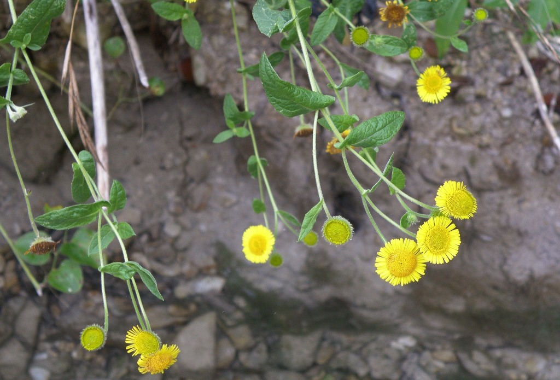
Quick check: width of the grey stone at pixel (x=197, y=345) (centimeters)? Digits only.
2.8
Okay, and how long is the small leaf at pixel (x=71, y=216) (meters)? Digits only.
0.034
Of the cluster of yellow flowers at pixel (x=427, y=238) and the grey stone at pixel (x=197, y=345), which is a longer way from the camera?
grey stone
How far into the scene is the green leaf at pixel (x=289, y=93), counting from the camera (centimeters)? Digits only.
29.0
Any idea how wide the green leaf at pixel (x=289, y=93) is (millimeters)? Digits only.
13
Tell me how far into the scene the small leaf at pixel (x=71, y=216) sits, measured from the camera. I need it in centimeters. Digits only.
31.9
